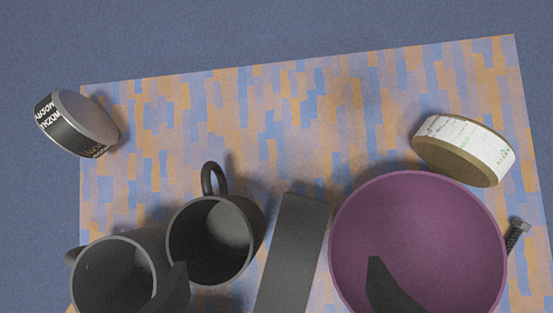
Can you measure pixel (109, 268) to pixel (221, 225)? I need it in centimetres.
Approximately 13 cm
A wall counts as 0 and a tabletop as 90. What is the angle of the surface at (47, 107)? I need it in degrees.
Approximately 79 deg
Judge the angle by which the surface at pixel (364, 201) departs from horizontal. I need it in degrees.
Approximately 51 deg
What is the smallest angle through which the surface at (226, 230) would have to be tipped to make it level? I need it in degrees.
Approximately 0 deg
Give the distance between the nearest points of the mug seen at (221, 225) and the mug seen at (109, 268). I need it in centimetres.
Approximately 1 cm
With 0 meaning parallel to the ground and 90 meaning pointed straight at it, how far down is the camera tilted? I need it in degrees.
Approximately 81 deg
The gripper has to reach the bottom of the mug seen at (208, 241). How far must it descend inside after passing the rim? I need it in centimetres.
Approximately 9 cm
